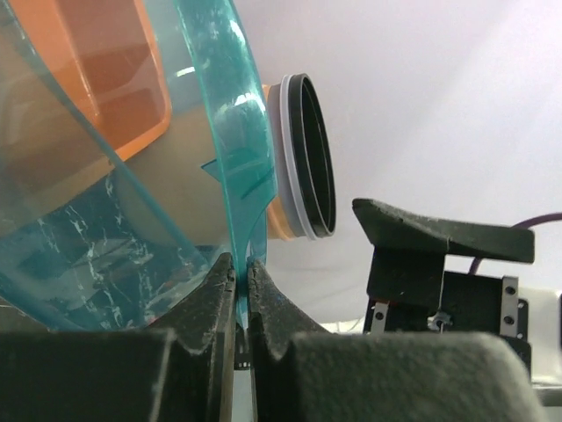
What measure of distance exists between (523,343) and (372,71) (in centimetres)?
58.2

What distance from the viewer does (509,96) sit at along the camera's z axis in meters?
0.681

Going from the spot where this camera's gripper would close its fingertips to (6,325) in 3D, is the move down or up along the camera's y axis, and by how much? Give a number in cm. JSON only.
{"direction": "down", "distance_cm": 9.5}

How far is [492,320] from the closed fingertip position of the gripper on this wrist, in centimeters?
20.1

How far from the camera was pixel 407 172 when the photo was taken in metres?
0.774

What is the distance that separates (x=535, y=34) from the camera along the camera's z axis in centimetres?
63.9

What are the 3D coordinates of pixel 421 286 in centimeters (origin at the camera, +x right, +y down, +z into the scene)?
(9.2, 4.9, 25.7)

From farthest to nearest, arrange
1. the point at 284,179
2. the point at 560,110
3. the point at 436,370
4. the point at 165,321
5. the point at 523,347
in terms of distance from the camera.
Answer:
the point at 560,110, the point at 284,179, the point at 523,347, the point at 165,321, the point at 436,370

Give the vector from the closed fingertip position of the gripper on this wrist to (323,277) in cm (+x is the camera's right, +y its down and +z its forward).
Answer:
(11.7, 14.1, 78.1)

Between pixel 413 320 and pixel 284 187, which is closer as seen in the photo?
pixel 413 320

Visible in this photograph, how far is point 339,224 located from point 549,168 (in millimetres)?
394

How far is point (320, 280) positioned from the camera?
3.070ft

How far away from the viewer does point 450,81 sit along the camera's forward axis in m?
0.691

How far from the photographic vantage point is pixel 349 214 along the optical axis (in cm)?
84.9

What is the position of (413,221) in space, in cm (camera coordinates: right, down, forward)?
(8.1, 0.6, 24.2)

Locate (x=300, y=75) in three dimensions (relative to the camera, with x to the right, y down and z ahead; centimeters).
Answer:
(2.6, -18.5, 52.4)

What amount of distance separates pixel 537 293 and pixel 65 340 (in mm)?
310

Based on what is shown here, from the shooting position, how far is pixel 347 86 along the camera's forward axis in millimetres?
736

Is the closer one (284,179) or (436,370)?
(436,370)

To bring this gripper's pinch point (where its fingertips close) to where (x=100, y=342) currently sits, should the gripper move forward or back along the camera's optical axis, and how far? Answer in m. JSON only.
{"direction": "back", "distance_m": 0.116}

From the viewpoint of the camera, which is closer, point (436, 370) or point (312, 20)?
point (436, 370)

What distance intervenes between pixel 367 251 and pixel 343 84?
36.8cm

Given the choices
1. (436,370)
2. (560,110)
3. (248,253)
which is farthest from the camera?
(560,110)

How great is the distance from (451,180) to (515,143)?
119mm

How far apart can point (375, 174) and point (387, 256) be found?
54.5cm

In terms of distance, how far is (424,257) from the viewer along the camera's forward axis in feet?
0.862

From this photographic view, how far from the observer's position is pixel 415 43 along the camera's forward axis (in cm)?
68.5
